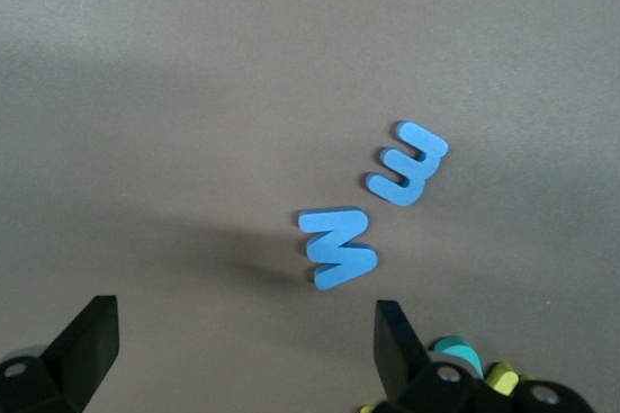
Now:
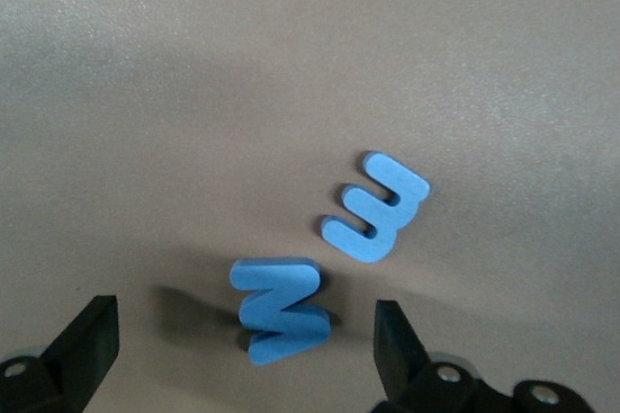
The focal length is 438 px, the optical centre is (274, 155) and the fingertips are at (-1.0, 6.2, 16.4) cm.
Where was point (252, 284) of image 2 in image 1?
[316, 228]
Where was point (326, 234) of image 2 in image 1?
[371, 186]
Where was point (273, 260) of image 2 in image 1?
[331, 209]
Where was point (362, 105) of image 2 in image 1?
[392, 86]
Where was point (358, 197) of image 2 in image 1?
[394, 156]
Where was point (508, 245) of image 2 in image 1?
[510, 189]
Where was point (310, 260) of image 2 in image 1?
[359, 207]
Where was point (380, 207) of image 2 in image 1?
[411, 163]
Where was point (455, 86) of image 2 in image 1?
[463, 67]
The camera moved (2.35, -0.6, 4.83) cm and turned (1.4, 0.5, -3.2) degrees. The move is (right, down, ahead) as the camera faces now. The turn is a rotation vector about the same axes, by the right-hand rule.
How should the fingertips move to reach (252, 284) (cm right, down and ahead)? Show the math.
Same point in image 1: (316, 228)
Lens distortion: small
Without the rotation = (316, 228) rotated by (-1.4, -0.5, 3.2) degrees = (308, 241)
Disparity in x = 308 - 252 = 56 px
Pixels from centre = 308 - 274 = 34 px
Depth = (focal length * move right - pixels from centre * move ahead) / disparity = (438 * 2.35 - 34 * 4.83) / 56 = (1029.3 - 164.22) / 56 = 865.08 / 56 = 15.4 cm
Right of the camera = (x - centre x) * depth / focal length = (252 - 274) * 15.4 / 438 = -0.8 cm
Down from the camera = (y - centre y) * depth / focal length = (284 - 155) * 15.4 / 438 = 4.5 cm
From the fingertips = (right, down, depth) - fingertips = (-0.8, 4.5, 15.4) - (-1.0, 6.2, 16.4) = (0.2, -1.7, -1.0) cm
Is that point where the fingertips would close? maybe
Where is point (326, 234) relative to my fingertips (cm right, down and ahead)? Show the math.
Same point in image 1: (371, 186)
Lens distortion: small
Without the rotation = (371, 186) rotated by (-1.4, -0.5, 3.2) degrees = (365, 202)
Disparity in x = 365 - 326 = 39 px
Pixels from centre = 365 - 274 = 91 px
Depth = (focal length * move right - pixels from centre * move ahead) / disparity = (438 * 2.35 - 91 * 4.83) / 39 = (1029.3 - 439.53) / 39 = 589.77 / 39 = 15.1 cm
Right of the camera = (x - centre x) * depth / focal length = (326 - 274) * 15.1 / 438 = 1.8 cm
Down from the camera = (y - centre y) * depth / focal length = (234 - 155) * 15.1 / 438 = 2.7 cm
From the fingertips = (right, down, depth) - fingertips = (1.8, 2.7, 15.1) - (-1.0, 6.2, 16.4) = (2.8, -3.5, -1.3) cm
Is that point where the fingertips would close? no
